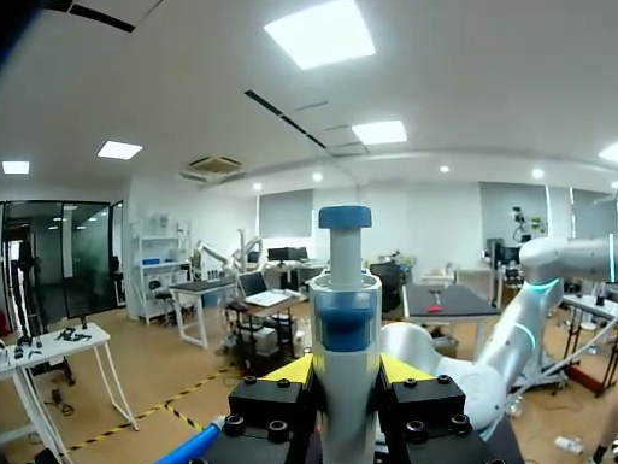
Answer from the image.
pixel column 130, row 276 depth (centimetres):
382.7
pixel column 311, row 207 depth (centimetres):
593.4
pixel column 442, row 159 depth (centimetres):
345.4
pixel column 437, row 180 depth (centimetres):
473.3
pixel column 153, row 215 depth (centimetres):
425.2
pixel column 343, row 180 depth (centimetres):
518.7
